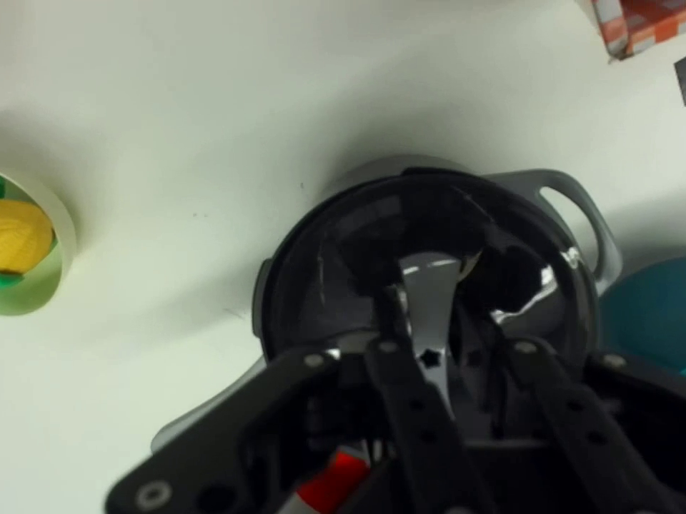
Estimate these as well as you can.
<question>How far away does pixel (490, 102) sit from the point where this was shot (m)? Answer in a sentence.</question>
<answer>Pixel (490, 102) has a depth from the camera of 0.230 m.</answer>
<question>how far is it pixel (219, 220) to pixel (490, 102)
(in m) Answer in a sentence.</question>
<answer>The segment joining pixel (219, 220) and pixel (490, 102) has a length of 0.143 m.</answer>
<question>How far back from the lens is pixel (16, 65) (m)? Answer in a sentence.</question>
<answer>The distance from the camera to pixel (16, 65) is 0.248 m.</answer>
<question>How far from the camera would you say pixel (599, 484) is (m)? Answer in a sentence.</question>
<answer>The distance from the camera to pixel (599, 484) is 0.077 m.</answer>
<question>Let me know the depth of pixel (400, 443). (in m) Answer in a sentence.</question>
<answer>The distance from the camera to pixel (400, 443) is 0.088 m.</answer>
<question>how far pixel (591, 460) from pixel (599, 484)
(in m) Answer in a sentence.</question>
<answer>In the real scene, pixel (591, 460) and pixel (599, 484) are separated by 0.007 m, point to point.</answer>
